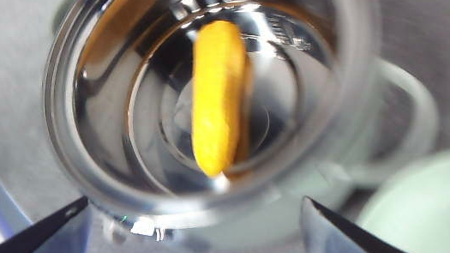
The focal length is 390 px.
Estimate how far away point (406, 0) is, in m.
0.354
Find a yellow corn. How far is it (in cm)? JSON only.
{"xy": [217, 107], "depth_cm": 29.2}
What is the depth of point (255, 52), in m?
0.371
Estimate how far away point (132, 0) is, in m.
0.337
